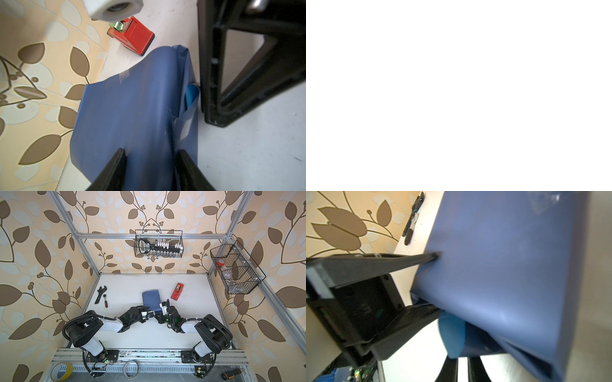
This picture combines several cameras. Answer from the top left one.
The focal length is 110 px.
Question: alignment move for the red tape dispenser near (133,34)? Use cm. Just the number. Use signs: + is right and up.
Answer: [-3.9, +9.5]

Question: Work out how far the red tape dispenser near (133,34) is from the camera's viewpoint. Use cm. Just the number.
Answer: 24.8

